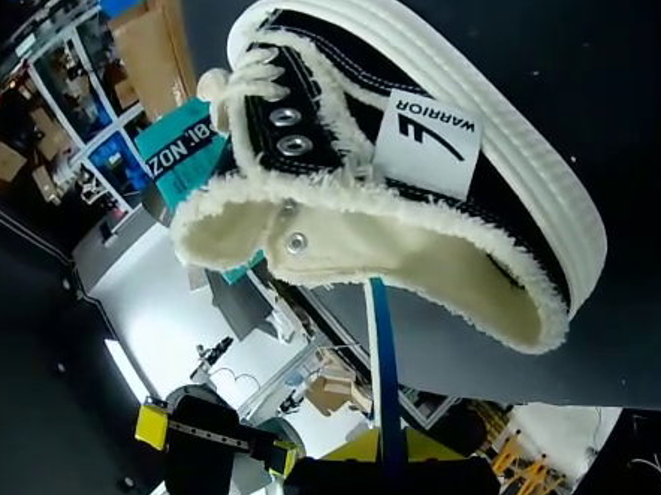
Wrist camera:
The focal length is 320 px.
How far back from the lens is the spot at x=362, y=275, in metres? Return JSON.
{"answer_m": 0.158}
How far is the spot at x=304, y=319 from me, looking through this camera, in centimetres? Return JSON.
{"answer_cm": 144.1}
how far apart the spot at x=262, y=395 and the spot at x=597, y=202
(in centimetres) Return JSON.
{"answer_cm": 139.3}
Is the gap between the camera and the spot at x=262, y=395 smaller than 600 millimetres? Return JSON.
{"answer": false}
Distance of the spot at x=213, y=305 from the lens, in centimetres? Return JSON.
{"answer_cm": 352.2}
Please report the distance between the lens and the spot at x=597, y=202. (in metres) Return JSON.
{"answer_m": 0.095}
